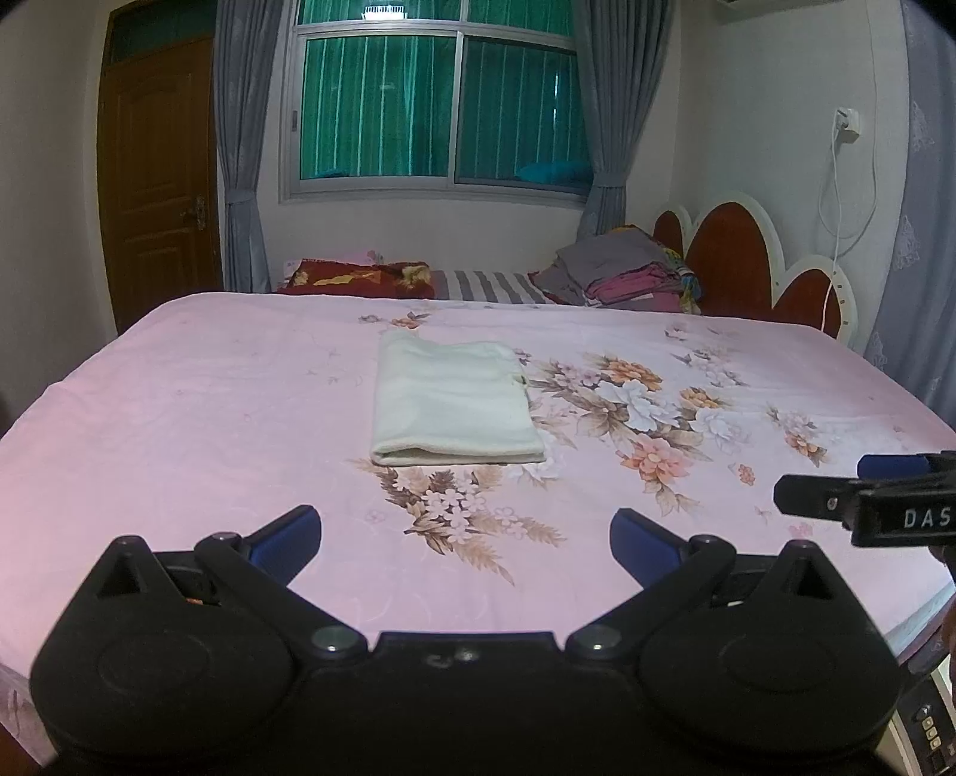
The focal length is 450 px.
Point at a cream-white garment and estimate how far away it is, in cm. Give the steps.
Pixel: (452, 403)
Edges: (374, 398), (527, 398)
Size in the image = 527 − 374 = 153 px
Physical size ≈ 17.7 cm
Distance = focal length × physical size ÷ size in the image = 450 × 17.7 ÷ 153 = 52.1 cm
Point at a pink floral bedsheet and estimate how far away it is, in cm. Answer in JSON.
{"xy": [180, 418], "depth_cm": 45.9}
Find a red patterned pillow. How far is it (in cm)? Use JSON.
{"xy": [359, 278], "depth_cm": 161.1}
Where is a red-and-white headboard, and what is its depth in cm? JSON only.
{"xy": [735, 257], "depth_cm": 151.3}
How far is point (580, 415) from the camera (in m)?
0.549
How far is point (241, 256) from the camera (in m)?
1.885
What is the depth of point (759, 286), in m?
1.400
